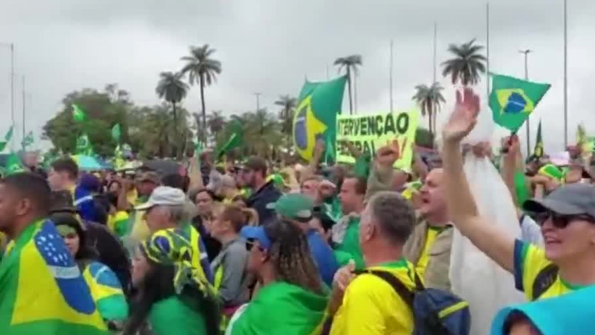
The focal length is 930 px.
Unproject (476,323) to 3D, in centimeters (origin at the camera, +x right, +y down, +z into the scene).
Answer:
(81, 71, 420)

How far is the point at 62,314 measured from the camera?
424 centimetres

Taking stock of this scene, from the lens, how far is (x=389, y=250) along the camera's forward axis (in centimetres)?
402

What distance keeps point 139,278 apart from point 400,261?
1.35 metres

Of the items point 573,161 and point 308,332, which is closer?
point 308,332

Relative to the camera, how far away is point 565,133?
40676mm

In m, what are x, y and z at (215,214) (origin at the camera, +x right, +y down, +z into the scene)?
(-0.64, 0.37, 7.36)

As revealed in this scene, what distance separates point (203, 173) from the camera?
1716cm

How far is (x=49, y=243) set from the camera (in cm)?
433

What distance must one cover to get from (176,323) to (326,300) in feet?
2.61

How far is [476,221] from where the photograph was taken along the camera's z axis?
12.9ft

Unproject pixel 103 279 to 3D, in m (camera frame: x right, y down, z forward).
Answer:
(-1.07, 0.62, 5.20)

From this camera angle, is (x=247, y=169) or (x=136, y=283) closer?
(x=136, y=283)

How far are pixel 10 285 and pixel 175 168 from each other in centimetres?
769

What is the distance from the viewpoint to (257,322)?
4.15 meters

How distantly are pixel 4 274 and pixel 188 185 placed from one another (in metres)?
8.23

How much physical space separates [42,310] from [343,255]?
8.92 ft

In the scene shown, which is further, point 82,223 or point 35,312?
point 82,223

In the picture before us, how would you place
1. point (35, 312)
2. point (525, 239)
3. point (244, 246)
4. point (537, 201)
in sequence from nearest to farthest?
1. point (537, 201)
2. point (35, 312)
3. point (525, 239)
4. point (244, 246)

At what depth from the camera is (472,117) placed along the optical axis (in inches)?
155

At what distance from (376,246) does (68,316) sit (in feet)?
4.70

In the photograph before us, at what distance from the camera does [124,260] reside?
5.96 m

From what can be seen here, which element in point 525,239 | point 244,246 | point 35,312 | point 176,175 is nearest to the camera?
point 35,312
